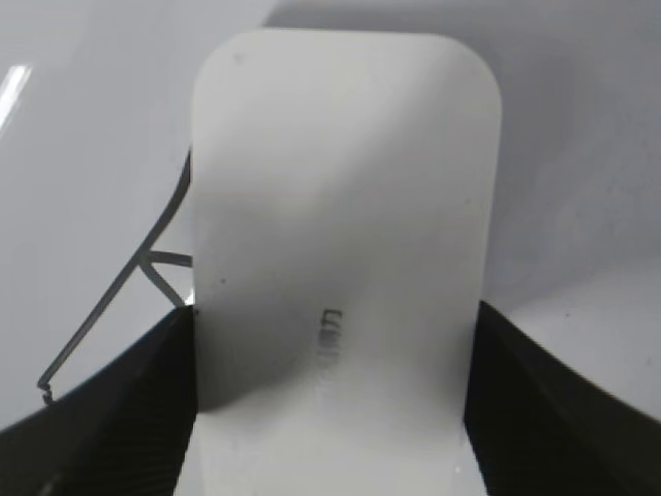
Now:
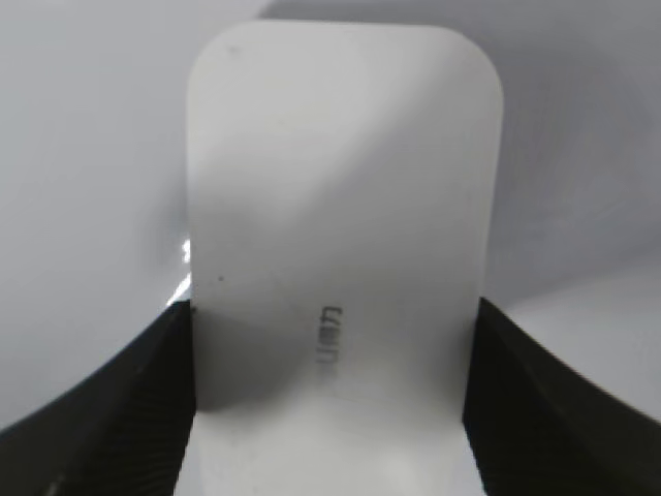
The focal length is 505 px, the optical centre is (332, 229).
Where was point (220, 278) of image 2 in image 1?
moved
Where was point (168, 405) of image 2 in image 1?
on the gripper
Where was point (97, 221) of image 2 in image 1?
out of view
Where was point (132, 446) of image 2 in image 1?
on the gripper
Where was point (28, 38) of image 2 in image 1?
out of view
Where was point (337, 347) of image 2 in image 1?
moved
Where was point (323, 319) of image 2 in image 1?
moved
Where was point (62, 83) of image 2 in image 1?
out of view
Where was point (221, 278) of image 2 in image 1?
moved
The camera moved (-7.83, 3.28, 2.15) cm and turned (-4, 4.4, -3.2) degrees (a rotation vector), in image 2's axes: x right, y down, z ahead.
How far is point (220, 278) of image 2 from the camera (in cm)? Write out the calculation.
In image 1: it moved, so can't triangulate
Estimated depth ≈ 10.9 cm
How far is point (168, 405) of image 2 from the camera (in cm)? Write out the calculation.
In image 1: it moves with the camera, so can't triangulate
Estimated depth ≈ 9.6 cm
